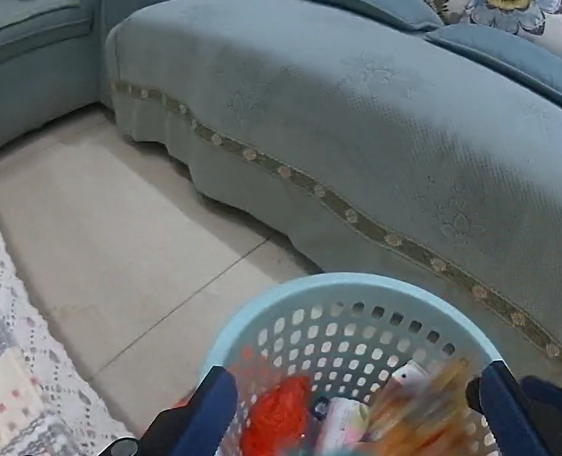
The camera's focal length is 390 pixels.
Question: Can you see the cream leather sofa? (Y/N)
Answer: N

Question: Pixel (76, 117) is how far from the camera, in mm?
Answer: About 1198 millimetres

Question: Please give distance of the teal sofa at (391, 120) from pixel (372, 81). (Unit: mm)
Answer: About 81 millimetres

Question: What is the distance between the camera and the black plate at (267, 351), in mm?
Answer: No black plate visible

